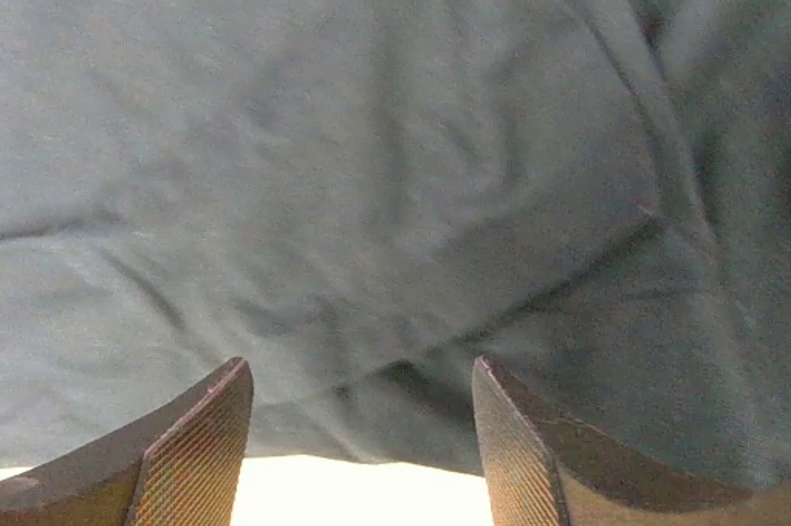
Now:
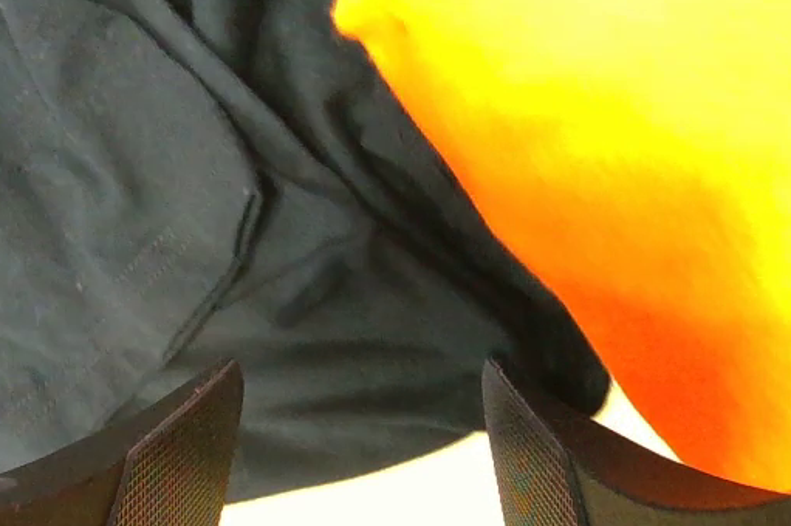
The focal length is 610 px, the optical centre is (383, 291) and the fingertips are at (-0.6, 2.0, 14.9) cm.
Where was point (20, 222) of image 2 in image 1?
[379, 171]
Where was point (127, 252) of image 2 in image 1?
[475, 227]
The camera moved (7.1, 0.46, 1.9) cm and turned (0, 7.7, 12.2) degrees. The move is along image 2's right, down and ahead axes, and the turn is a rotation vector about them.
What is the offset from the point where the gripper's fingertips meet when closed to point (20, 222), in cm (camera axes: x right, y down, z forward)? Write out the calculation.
In image 1: (379, 171)
Lens distortion: small
Corrected for the turn = (379, 171) rotated by (0, -7.7, -12.2) degrees = (271, 182)
Disparity in x = 271 - 20 = 251 px
Pixels from centre = 271 - 383 = -112 px
Depth = (focal length × move right - pixels from centre × move ahead) / disparity = (610 × 7.1 - (-112) × 1.9) / 251 = (4331 - (-212.8)) / 251 = 4543.8 / 251 = 18.1 cm
Right of the camera = (x - centre x) × depth / focal length = (20 - 383) × 18.1 / 610 = -10.8 cm
Down from the camera = (y - centre y) × depth / focal length = (222 - 291) × 18.1 / 610 = -2.0 cm
Offset = (right, down, depth) - fingertips = (-10.8, -2.0, 18.1) - (-0.6, 2.0, 14.9) = (-10.2, -4.0, 3.2) cm
Between the fingers? no
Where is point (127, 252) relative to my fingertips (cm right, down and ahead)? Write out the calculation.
In image 1: (475, 227)
Lens distortion: small
Corrected for the turn = (475, 227) rotated by (0, -7.7, -12.2) degrees = (378, 218)
Disparity in x = 378 - 127 = 251 px
Pixels from centre = 378 - 383 = -5 px
Depth = (focal length × move right - pixels from centre × move ahead) / disparity = (610 × 7.1 - (-5) × 1.9) / 251 = (4331 - (-9.5)) / 251 = 4340.5 / 251 = 17.3 cm
Right of the camera = (x - centre x) × depth / focal length = (127 - 383) × 17.3 / 610 = -7.3 cm
Down from the camera = (y - centre y) × depth / focal length = (252 - 291) × 17.3 / 610 = -1.1 cm
Offset = (right, down, depth) - fingertips = (-7.3, -1.1, 17.3) - (-0.6, 2.0, 14.9) = (-6.7, -3.1, 2.4) cm
Between the fingers? no
